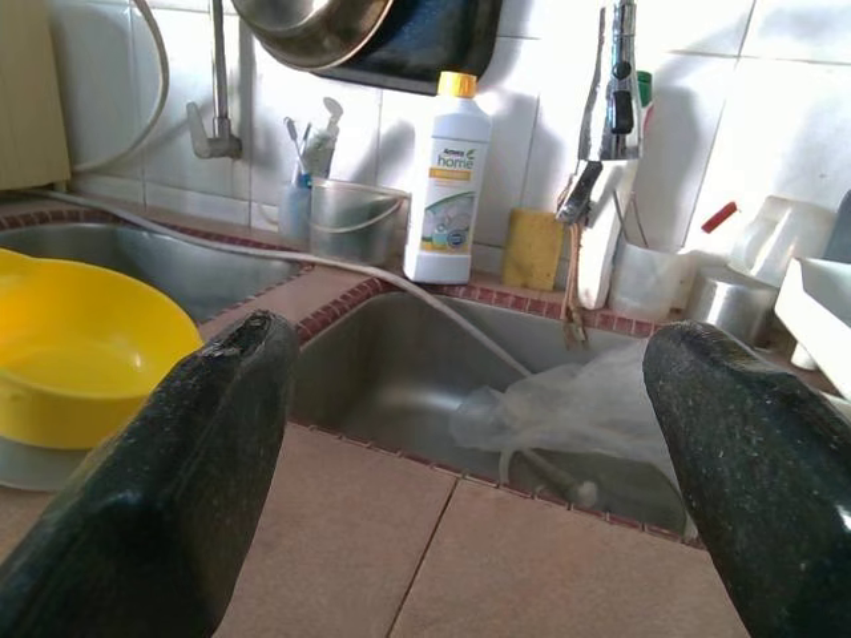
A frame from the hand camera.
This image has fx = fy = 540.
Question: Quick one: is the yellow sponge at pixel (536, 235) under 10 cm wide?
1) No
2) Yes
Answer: 2) Yes

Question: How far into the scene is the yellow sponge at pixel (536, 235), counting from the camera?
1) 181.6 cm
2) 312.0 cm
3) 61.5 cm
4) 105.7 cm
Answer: 3) 61.5 cm

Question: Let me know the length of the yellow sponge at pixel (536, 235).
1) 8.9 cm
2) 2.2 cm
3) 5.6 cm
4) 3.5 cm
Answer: 1) 8.9 cm

